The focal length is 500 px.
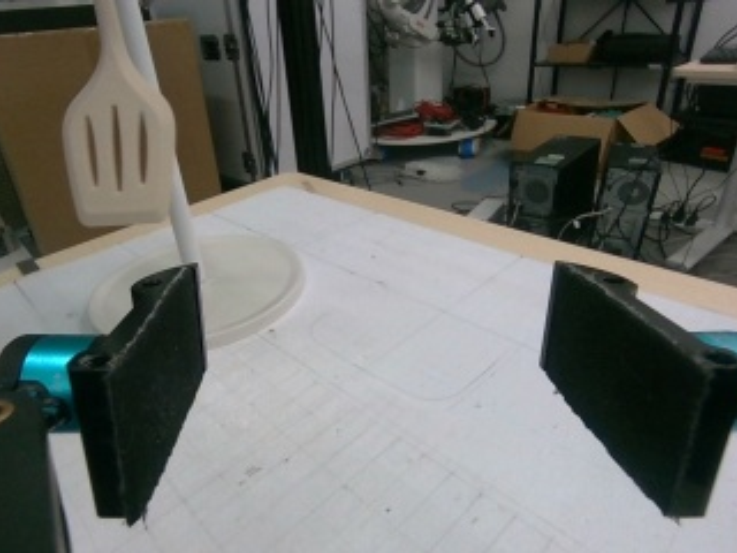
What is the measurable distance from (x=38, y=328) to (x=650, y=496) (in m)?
0.507

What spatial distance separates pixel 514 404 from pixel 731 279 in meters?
1.683

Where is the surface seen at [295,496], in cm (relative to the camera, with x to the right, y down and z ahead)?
(-4.1, 12.3, 27.8)

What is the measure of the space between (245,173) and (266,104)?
965 millimetres

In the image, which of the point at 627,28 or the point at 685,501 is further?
the point at 627,28

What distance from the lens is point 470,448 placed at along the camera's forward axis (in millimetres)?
305

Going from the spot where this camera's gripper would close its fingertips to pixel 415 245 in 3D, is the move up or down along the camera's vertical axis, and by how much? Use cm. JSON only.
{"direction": "up", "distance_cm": 4.0}

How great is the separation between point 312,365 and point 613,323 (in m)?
0.311

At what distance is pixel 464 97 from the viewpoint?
326.3 cm

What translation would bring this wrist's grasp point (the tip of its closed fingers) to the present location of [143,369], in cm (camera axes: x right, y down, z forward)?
(-3.2, 0.8, -4.0)

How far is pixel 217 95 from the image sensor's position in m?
2.301

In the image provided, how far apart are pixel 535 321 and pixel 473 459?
0.509 feet

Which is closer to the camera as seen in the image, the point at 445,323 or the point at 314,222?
the point at 445,323

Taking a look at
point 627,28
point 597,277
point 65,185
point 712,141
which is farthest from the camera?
point 627,28

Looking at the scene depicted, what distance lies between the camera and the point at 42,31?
1546 millimetres

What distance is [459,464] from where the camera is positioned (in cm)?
29.6

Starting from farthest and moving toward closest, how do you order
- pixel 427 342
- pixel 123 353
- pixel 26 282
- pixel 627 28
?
pixel 627 28, pixel 26 282, pixel 427 342, pixel 123 353

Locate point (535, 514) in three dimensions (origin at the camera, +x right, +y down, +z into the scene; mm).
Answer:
(85, 123, 266)

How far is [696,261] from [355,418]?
5.756ft

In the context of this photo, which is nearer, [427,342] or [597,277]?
[597,277]

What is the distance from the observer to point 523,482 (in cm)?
28.4

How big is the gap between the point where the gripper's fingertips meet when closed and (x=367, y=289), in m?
0.362

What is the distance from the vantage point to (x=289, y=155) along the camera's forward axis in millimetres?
1609

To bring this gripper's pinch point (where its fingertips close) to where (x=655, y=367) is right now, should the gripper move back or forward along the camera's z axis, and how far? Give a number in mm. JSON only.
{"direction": "back", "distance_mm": 36}

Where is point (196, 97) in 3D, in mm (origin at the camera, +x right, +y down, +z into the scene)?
(-670, -698, 1895)

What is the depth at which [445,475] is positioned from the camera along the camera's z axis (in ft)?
0.947

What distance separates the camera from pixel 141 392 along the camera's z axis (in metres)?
0.071
